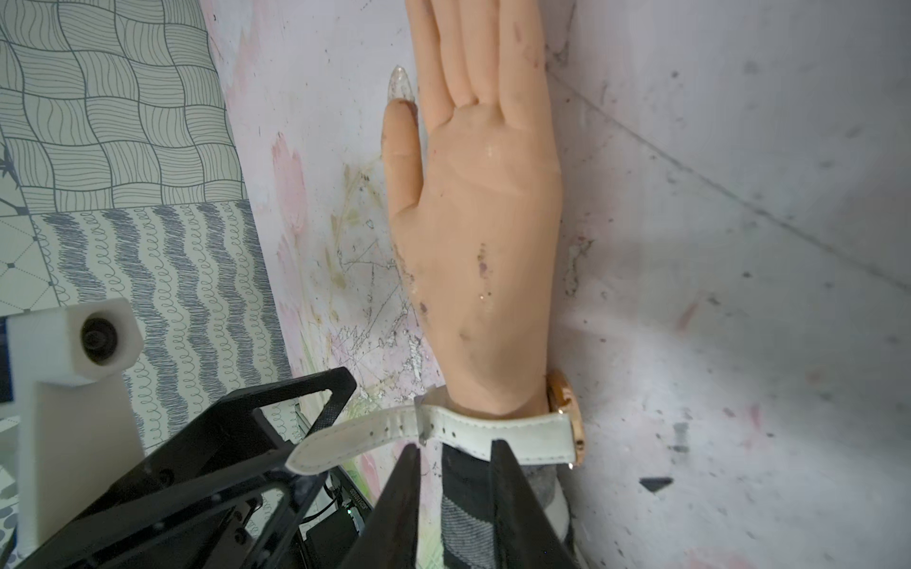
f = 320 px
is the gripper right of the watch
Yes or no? No.
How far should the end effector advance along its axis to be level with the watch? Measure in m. 0.014
